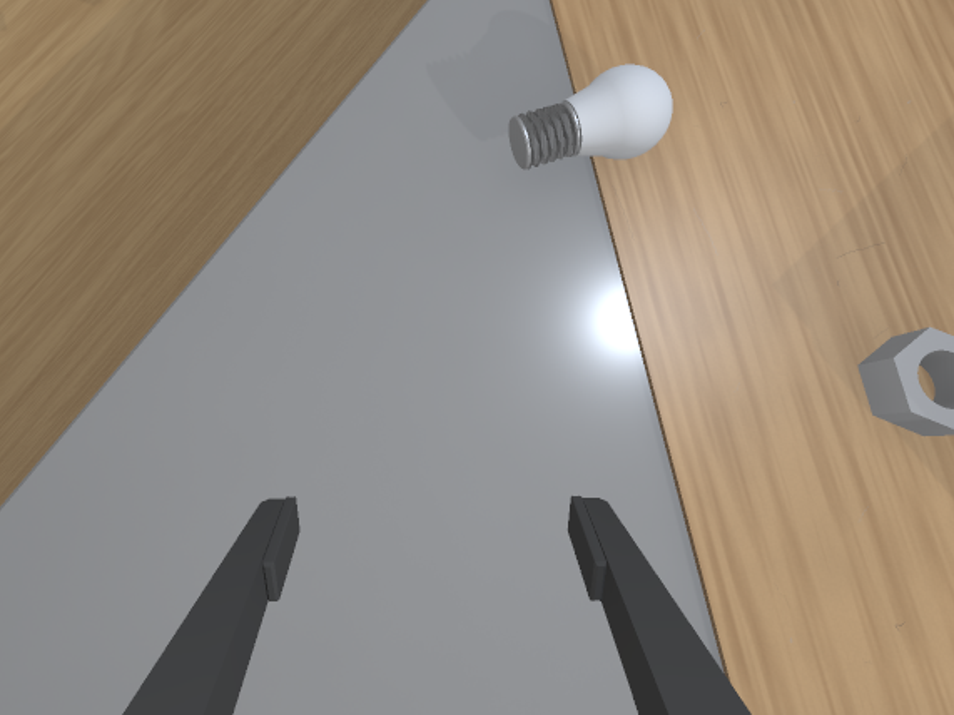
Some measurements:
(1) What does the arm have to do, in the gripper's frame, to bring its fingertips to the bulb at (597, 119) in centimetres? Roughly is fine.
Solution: 5 centimeters to the right; 6 centimeters up; 10 centimeters forward
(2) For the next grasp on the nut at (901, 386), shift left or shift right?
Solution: right
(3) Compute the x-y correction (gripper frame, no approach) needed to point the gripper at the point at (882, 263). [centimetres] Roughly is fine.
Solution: 14 centimeters to the right; 1 centimeter up
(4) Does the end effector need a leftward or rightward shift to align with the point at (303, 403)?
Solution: left
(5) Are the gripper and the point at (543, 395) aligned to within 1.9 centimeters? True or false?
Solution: false
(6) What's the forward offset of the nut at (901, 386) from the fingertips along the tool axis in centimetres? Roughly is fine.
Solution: roughly 6 centimeters
